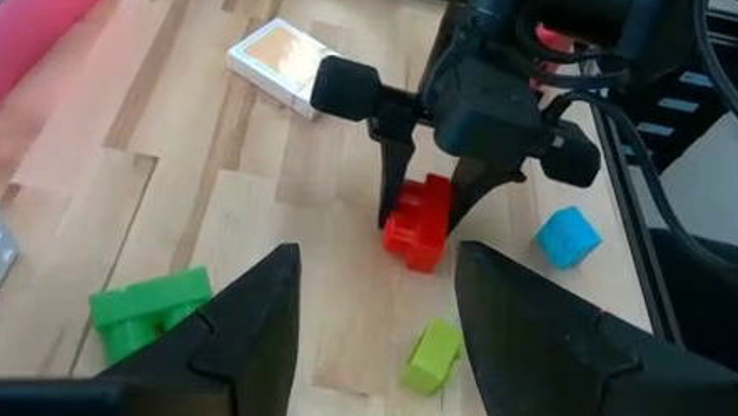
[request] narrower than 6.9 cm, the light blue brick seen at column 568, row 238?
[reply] yes
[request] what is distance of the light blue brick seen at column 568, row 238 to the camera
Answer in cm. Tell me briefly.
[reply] Roughly 37.6 cm from the viewpoint.
